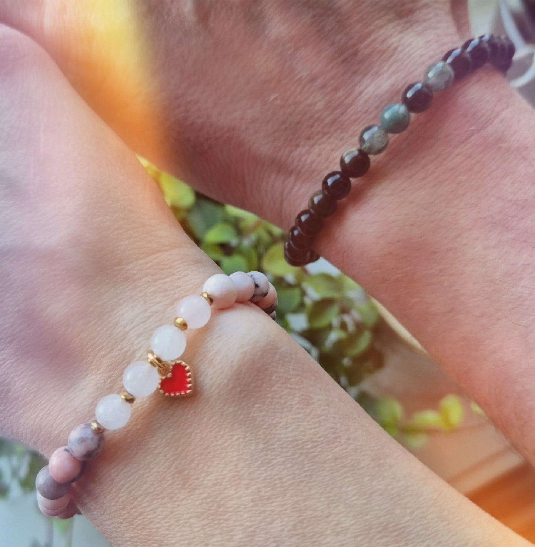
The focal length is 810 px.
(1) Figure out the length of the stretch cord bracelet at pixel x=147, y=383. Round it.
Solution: approximately 3 in
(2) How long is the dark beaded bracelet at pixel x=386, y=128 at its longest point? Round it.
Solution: approximately 3 in
